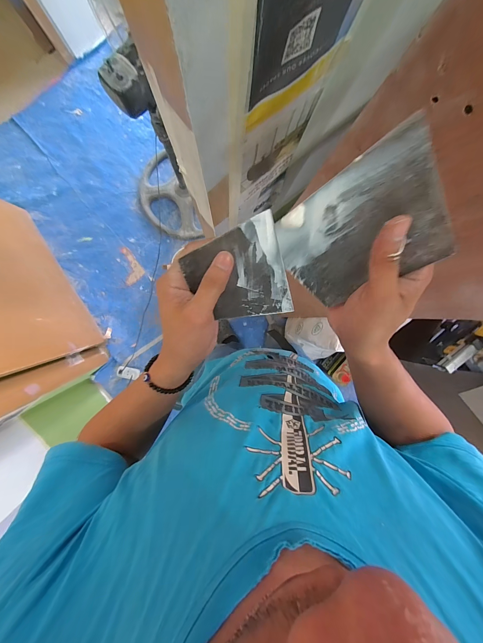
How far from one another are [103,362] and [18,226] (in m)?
0.748

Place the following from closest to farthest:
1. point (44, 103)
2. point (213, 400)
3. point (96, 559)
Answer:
point (96, 559) → point (213, 400) → point (44, 103)

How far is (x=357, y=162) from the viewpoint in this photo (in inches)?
7.62

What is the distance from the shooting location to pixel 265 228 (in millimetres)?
250

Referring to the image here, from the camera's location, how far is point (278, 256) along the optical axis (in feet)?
0.867

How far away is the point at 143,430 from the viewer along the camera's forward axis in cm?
36.0

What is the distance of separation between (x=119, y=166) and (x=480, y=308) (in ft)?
5.319

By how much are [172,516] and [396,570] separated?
0.525 feet

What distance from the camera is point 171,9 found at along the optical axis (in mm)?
152

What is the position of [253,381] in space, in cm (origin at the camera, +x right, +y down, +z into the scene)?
(1.7, 8.5, 37.6)

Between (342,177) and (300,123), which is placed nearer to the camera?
(342,177)

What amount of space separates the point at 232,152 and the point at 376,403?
374mm

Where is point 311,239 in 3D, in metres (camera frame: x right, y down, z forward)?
(0.064, -0.074, 0.241)

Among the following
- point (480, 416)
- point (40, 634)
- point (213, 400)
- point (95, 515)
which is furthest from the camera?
point (480, 416)

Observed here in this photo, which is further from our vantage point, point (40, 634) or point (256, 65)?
point (256, 65)

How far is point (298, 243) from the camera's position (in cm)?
24.9

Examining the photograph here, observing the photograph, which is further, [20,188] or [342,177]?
[20,188]

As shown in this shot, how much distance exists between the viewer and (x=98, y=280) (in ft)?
4.849

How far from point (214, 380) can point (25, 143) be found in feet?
5.739

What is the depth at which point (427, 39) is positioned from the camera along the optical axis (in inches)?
8.88

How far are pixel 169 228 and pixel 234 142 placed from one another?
1.177m

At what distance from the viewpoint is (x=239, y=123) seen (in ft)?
0.996

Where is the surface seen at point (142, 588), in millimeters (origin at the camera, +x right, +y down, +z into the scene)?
(-64, 174, 173)
